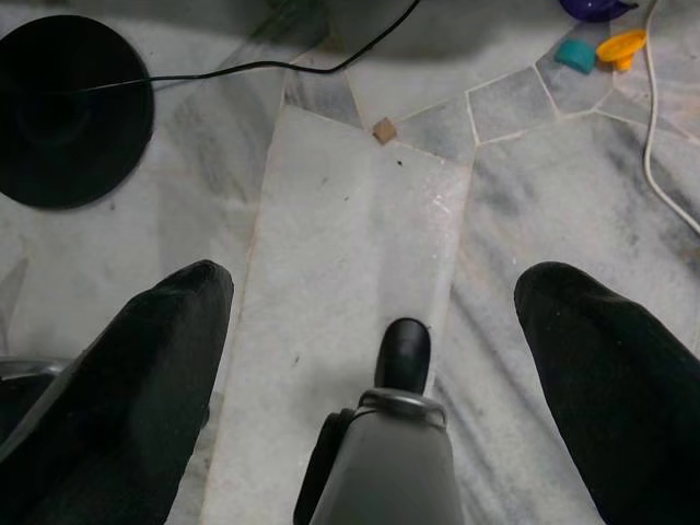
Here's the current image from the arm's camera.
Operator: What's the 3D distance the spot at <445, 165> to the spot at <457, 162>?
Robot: 0.017 meters
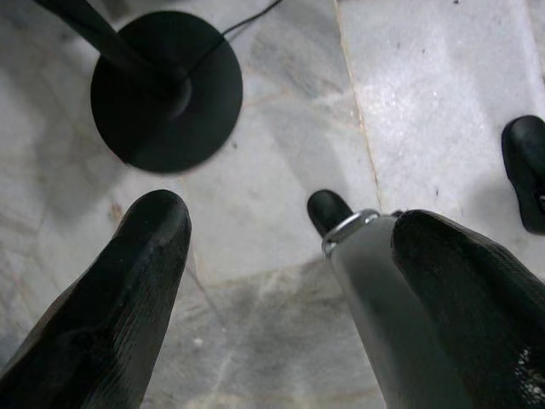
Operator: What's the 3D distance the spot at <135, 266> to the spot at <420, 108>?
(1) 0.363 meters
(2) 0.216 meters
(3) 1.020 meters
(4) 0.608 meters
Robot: 4
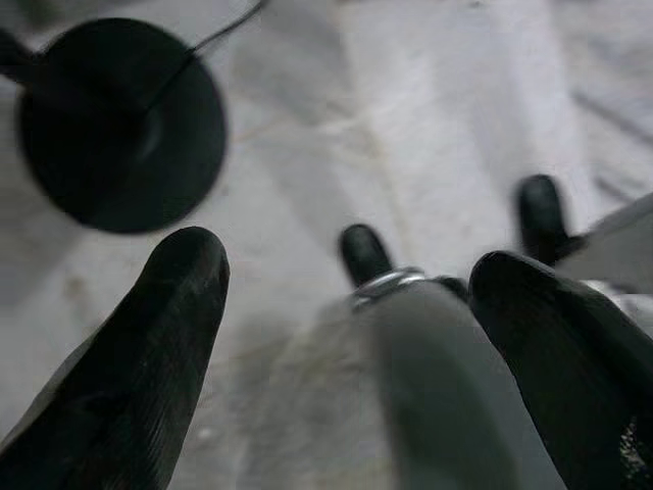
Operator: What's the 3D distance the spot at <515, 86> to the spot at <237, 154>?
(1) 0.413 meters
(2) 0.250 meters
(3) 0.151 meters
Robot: 1
